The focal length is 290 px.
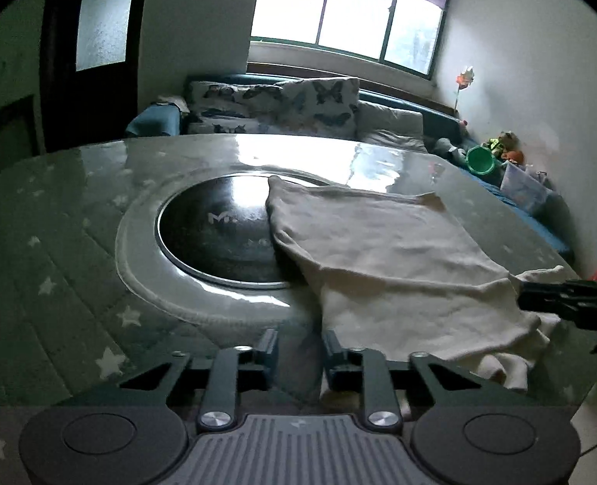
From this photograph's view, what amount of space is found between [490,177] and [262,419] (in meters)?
2.322

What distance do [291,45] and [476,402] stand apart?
2.750m

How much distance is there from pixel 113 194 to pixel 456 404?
402 mm

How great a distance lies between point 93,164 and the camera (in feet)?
1.274

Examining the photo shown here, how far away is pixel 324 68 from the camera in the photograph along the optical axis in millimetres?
2293

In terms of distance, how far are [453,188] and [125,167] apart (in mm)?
626

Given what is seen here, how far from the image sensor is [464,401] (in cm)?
5.8

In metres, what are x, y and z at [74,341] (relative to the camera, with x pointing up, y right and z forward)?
(-0.068, -0.165, 0.152)

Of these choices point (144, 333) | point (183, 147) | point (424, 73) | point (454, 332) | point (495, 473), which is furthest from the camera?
point (424, 73)

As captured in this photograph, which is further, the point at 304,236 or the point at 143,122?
the point at 143,122

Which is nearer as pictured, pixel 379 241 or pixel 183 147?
pixel 379 241

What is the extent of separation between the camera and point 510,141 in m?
1.732

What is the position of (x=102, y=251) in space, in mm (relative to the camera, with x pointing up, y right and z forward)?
(-5, -191, 232)

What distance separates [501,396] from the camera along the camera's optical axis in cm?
5.6

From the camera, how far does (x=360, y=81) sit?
2.141 meters

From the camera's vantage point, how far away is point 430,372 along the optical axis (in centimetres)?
7.9

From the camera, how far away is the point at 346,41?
2.269 m

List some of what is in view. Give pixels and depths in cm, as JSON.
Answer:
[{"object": "table", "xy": [66, 265], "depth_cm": 20.7}, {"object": "round black inset", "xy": [217, 234], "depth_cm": 28.6}, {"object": "green bucket", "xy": [480, 159], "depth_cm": 183.9}]
